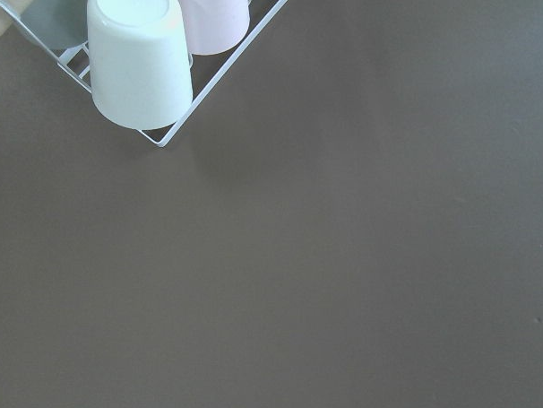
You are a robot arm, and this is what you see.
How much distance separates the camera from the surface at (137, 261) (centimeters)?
40.3cm.
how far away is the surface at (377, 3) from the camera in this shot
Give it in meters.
0.430m.
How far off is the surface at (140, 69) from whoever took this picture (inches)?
11.2in.
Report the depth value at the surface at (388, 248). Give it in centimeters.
40.5cm.
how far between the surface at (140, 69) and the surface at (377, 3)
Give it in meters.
0.273m.
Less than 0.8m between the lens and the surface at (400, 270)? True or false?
True.
